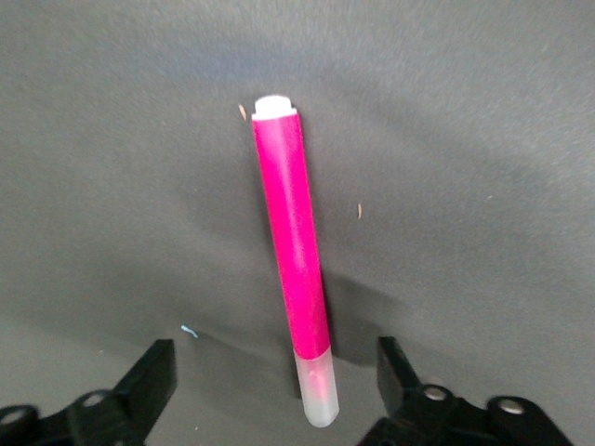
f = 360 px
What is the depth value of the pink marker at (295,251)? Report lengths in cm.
Approximately 12.8 cm.

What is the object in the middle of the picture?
A pink marker

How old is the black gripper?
Can't tell from the photo.

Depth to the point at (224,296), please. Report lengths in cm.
Approximately 15.6 cm.

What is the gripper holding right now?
The gripper isn't holding anything; its fingers are open.

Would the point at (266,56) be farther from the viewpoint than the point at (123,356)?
No.

